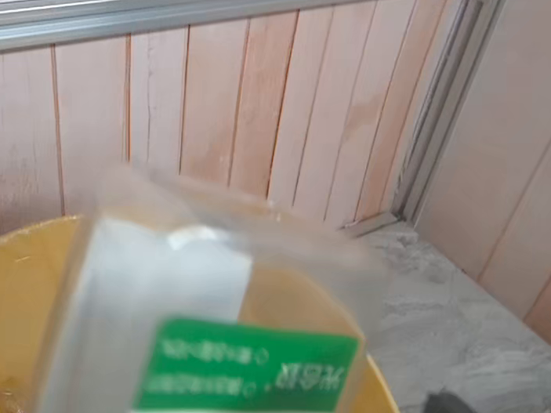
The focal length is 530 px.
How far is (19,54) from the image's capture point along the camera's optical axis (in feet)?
1.356

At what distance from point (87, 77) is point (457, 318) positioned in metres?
0.553

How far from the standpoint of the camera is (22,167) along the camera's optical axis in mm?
476

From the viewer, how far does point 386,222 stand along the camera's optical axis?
89.7cm

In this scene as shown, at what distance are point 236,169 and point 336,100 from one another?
0.160 metres

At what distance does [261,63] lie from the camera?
23.41 inches

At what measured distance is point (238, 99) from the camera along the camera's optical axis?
1.987 ft

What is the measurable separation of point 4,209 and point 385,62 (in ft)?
1.654

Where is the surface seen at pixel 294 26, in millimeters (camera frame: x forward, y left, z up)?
(591, -18, 190)

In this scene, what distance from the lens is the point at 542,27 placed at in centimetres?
70.4

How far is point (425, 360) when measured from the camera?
0.704 meters

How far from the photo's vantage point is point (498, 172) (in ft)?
2.671

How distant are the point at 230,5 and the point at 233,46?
91 millimetres

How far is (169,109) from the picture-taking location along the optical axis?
552mm

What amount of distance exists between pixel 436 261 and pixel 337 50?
1.117 ft

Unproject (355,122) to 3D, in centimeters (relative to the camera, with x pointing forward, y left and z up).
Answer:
(76.0, -10.3, 11.1)

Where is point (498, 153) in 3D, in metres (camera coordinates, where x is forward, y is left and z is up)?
(0.805, -0.296, 0.074)
